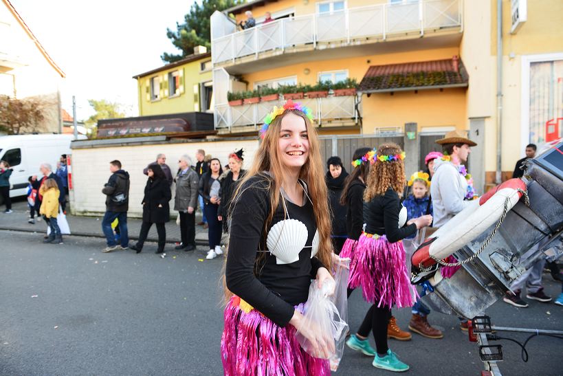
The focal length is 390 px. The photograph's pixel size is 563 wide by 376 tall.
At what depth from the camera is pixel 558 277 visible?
5.55 metres

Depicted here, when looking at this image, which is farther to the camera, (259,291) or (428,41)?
(428,41)

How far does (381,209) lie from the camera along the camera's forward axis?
3.49 metres

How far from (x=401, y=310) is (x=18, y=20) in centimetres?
2913

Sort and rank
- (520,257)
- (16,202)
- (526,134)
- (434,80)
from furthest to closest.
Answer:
1. (16,202)
2. (434,80)
3. (526,134)
4. (520,257)

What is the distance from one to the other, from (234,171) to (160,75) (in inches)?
872

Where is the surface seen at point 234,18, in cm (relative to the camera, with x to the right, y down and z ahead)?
(-237, -844, 1952)

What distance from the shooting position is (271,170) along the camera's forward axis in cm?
187

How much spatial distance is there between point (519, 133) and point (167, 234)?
9.28 metres

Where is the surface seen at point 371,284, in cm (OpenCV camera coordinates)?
(83, 89, 360)

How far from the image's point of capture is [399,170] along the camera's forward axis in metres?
3.48

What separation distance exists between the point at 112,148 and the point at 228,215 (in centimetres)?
1178

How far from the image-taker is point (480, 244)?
229 cm

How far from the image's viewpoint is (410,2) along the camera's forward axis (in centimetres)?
1346

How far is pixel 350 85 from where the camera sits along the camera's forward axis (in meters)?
14.7

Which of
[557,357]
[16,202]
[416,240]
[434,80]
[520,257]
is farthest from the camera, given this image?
[16,202]

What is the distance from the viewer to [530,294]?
16.3ft

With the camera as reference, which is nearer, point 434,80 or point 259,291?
point 259,291

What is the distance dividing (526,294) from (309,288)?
4402 millimetres

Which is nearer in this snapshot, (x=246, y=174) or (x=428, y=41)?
(x=246, y=174)

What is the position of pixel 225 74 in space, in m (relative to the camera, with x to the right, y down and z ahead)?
(-2.66, -5.35, 18.45)

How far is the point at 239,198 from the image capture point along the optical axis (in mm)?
1700

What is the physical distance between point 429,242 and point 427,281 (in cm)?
50
